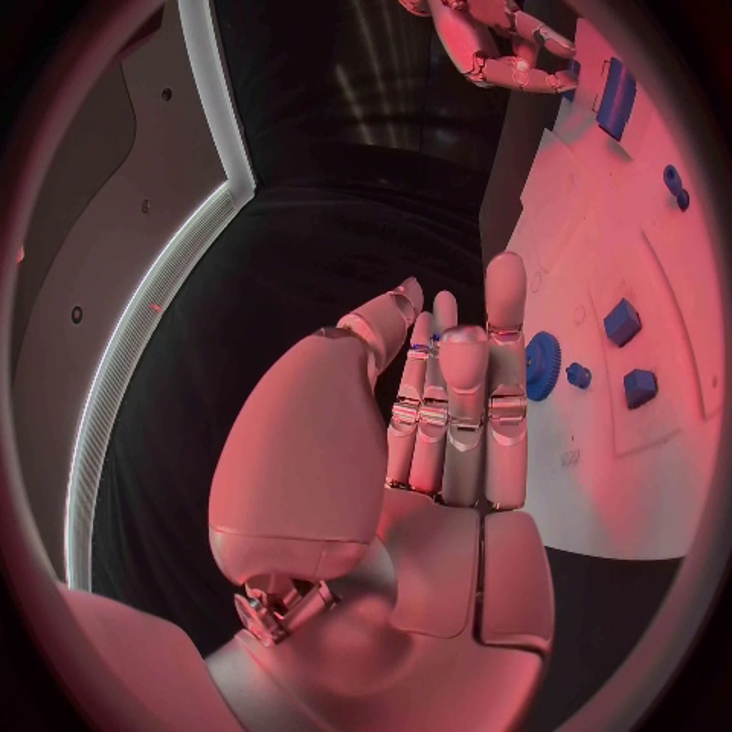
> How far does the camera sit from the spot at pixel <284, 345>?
approximately 80.8 cm
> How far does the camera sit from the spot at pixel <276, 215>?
approximately 107.1 cm
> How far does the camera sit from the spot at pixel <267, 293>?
approximately 90.7 cm
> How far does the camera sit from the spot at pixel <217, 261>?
approximately 104.5 cm
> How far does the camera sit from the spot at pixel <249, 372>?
approximately 80.0 cm
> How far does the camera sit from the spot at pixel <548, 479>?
approximately 14.8 cm
